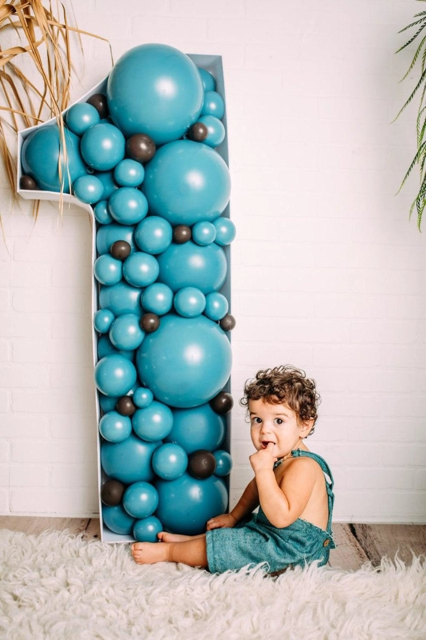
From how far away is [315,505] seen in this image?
61.3 inches

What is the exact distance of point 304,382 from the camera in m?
1.61

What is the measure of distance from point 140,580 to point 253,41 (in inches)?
72.2

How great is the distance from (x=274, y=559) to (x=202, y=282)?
32.0 inches

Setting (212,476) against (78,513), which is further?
(78,513)

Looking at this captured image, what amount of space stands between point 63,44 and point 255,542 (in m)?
1.80

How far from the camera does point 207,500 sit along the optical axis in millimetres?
1687

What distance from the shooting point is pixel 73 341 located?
6.79 ft

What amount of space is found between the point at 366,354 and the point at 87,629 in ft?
4.46

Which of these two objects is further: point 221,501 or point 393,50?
point 393,50

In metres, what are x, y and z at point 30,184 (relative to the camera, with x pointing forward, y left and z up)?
(1.71, 0.57, 0.42)

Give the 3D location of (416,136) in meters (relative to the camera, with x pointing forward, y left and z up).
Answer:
(2.07, -0.77, 0.69)

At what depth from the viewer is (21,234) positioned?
2043 mm

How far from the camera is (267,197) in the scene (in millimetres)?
2070

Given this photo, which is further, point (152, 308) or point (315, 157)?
point (315, 157)

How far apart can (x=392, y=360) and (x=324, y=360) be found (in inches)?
10.4

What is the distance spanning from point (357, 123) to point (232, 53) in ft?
1.74

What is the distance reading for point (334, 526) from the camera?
2047 millimetres

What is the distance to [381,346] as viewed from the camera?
2.11 meters

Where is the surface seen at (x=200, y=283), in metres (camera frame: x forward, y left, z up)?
(1.69, 0.04, 0.11)

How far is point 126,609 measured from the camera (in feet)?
4.26
